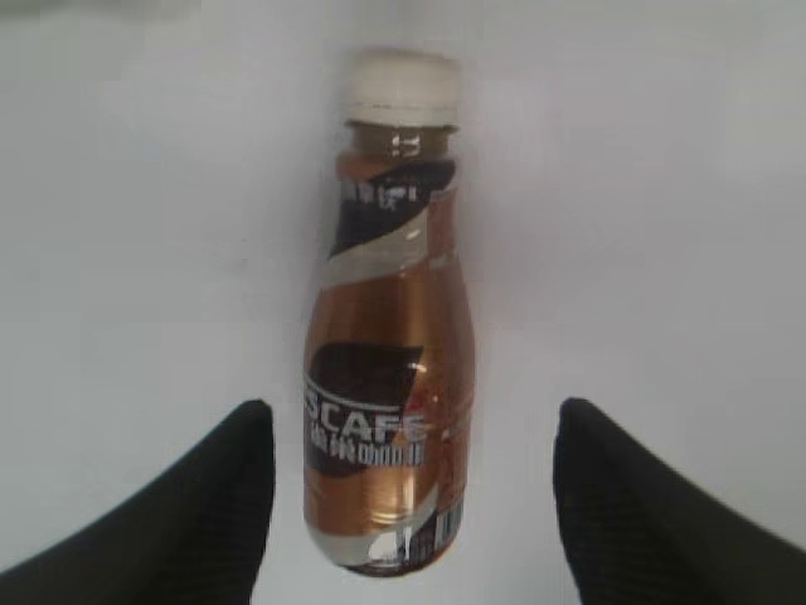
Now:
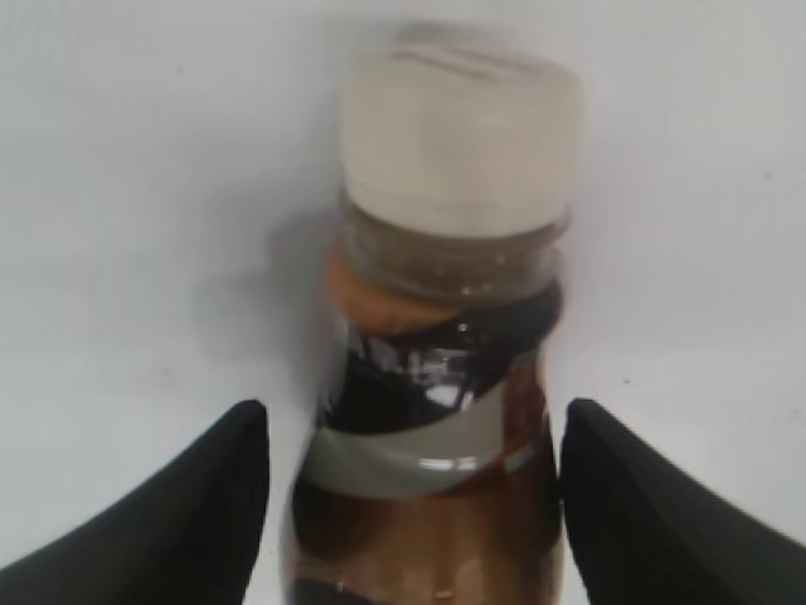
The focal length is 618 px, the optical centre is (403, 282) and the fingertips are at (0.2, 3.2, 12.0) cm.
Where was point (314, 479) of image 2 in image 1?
[325, 284]
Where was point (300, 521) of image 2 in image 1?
[316, 318]
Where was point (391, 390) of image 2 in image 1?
[369, 212]
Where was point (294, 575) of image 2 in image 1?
[312, 353]
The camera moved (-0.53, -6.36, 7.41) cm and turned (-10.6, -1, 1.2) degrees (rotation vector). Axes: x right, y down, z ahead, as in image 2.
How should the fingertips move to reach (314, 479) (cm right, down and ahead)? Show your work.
In image 1: (325, 284)
Lens distortion: small
Corrected for the turn = (325, 284) rotated by (10.6, 1, -1.2) degrees = (334, 170)
Disparity in y = 170 - 479 = -309 px
Pixels from centre = 170 - 282 = -112 px
Depth = (focal length * move down - pixels from centre * move ahead) / disparity = (618 * (-6.36) - (-112) * 7.41) / (-309) = (-3930.48 - (-829.92)) / (-309) = -3100.56 / (-309) = 10.0 cm
Right of the camera = (x - centre x) * depth / focal length = (314 - 403) * 10.0 / 618 = -1.4 cm
Down from the camera = (y - centre y) * depth / focal length = (479 - 282) * 10.0 / 618 = 3.2 cm
Offset = (right, down, depth) - fingertips = (-1.4, 3.2, 10.0) - (0.2, 3.2, 12.0) = (-1.6, 0.0, -2.0) cm
Between the fingers? yes
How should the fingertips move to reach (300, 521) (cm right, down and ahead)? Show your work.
In image 1: (316, 318)
Lens distortion: small
Corrected for the turn = (316, 318) rotated by (10.6, 1, -1.2) degrees = (326, 205)
Disparity in y = 205 - 521 = -316 px
Pixels from centre = 205 - 282 = -77 px
Depth = (focal length * move down - pixels from centre * move ahead) / disparity = (618 * (-6.36) - (-77) * 7.41) / (-316) = (-3930.48 - (-570.57)) / (-316) = -3359.91 / (-316) = 10.6 cm
Right of the camera = (x - centre x) * depth / focal length = (300 - 403) * 10.6 / 618 = -1.8 cm
Down from the camera = (y - centre y) * depth / focal length = (521 - 282) * 10.6 / 618 = 4.1 cm
Offset = (right, down, depth) - fingertips = (-1.8, 4.1, 10.6) - (0.2, 3.2, 12.0) = (-2.0, 0.9, -1.4) cm
Between the fingers? yes
